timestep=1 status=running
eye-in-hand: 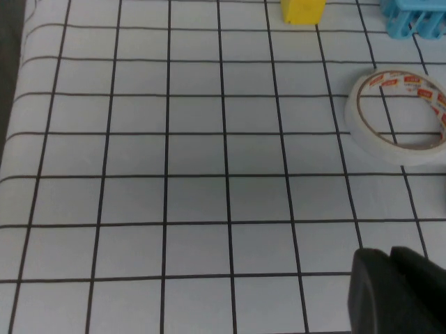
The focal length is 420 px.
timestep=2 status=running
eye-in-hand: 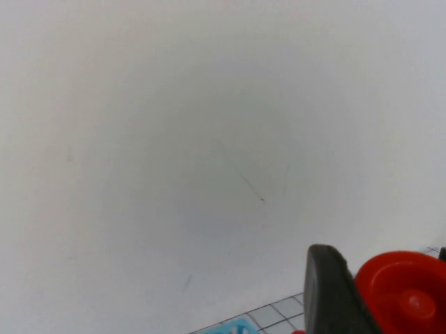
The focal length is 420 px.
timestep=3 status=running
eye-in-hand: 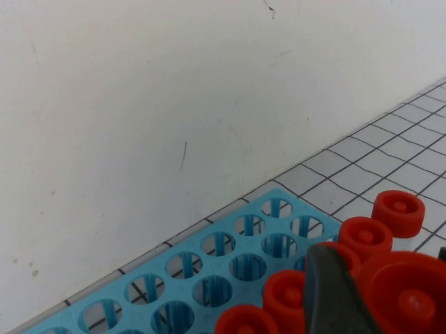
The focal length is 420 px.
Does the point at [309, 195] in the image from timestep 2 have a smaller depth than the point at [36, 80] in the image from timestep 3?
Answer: No.
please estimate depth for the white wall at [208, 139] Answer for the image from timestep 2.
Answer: 48 cm.
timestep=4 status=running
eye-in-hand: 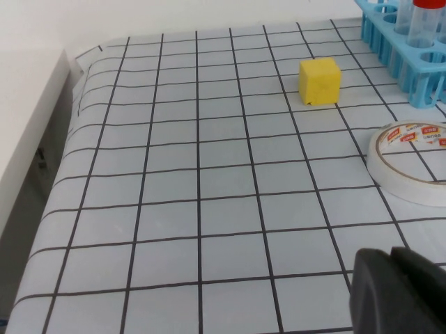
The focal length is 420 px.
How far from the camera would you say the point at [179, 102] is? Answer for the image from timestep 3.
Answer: 34 cm.
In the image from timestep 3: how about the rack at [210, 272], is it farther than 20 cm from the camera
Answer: Yes.
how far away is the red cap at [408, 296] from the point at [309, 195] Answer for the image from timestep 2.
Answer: 48 cm.
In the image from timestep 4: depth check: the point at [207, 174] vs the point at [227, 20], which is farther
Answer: The point at [227, 20].
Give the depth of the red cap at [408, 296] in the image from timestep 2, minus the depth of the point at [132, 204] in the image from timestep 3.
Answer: -25 cm.
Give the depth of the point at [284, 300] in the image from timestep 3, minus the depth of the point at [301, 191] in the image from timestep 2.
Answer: -37 cm.
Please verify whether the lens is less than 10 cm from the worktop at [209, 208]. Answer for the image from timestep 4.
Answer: No.
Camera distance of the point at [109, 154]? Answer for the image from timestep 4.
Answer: 41 cm.
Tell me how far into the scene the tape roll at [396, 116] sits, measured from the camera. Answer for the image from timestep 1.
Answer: 39 cm.
